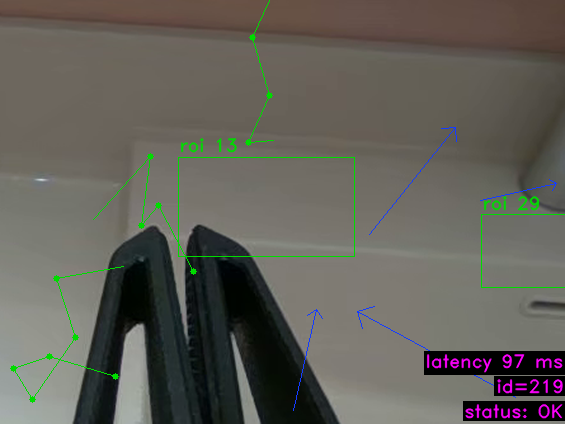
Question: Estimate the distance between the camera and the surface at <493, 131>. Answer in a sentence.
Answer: It's roughly 655 millimetres from the lens.

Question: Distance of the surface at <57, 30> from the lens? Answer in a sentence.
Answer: Its depth is about 570 millimetres.

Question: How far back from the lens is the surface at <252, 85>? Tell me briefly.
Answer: Around 613 millimetres.

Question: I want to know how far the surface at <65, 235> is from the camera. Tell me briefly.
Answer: About 607 millimetres from the camera.

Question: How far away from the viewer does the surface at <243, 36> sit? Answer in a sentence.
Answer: I'd say 596 millimetres.

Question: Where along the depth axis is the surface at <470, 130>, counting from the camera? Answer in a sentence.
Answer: The depth is 653 millimetres.

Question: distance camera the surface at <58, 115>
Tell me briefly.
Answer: Depth: 612 millimetres.

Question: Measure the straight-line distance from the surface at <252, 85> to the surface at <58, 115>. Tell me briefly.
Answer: About 144 millimetres apart.

